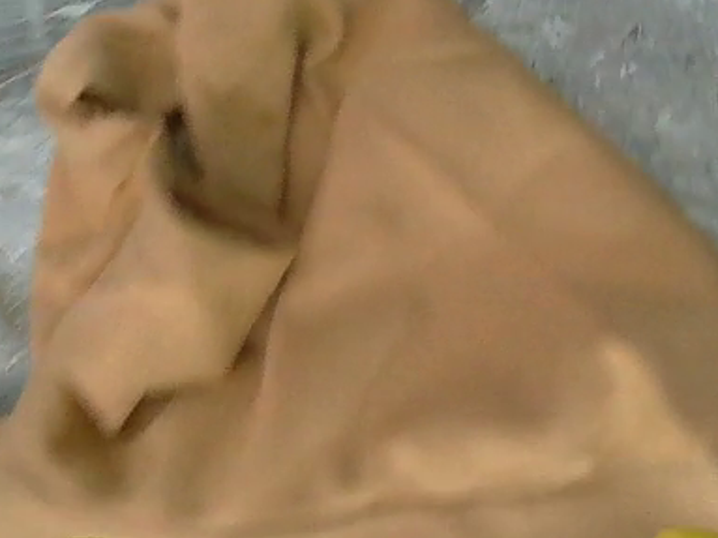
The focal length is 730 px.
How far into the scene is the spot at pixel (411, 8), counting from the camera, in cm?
15.2
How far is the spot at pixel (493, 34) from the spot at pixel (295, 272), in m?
0.064
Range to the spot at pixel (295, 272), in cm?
16.0
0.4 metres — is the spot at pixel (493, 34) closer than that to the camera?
yep
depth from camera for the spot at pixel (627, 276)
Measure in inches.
5.6
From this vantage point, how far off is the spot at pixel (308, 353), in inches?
6.3
